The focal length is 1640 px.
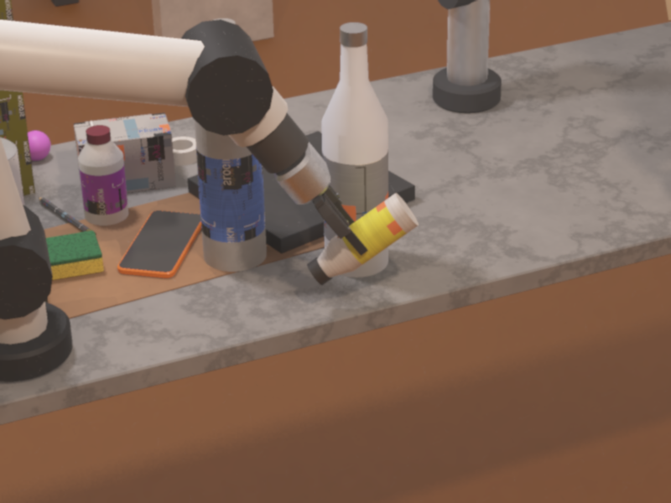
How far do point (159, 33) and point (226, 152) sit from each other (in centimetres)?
219.1

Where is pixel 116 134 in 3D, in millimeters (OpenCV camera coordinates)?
(-281, -150, 2096)

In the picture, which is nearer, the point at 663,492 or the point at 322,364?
the point at 663,492

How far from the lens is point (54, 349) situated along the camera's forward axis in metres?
1.761

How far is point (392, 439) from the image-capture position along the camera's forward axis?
2.677m

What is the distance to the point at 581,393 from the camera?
2.778 m

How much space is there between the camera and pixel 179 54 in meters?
1.674

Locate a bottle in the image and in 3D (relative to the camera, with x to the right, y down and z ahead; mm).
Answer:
[356, 140], at (24, -125, 1841)

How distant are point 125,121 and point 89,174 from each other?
142mm

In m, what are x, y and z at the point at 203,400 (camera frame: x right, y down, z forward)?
(-0.224, 0.253, 2.781)

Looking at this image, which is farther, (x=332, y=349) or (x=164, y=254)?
(x=332, y=349)

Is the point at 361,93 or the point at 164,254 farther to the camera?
the point at 164,254

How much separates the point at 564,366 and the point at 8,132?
3.862 feet

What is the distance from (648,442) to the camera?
265.9 centimetres

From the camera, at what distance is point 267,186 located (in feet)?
6.829

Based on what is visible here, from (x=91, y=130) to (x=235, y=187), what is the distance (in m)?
0.232

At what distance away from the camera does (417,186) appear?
2.123 meters

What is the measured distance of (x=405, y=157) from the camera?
2195 mm
